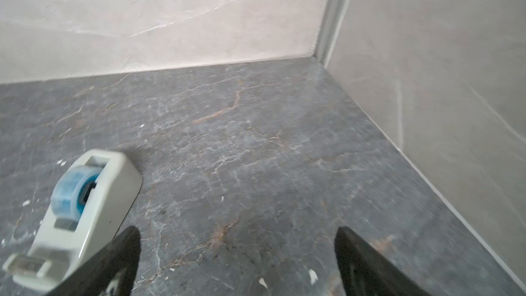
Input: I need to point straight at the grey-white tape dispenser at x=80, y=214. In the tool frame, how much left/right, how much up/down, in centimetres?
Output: You'd move 14.4 cm to the left and 6.6 cm down.
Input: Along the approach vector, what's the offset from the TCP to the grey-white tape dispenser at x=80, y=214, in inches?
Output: 2.6 in along the approach axis.
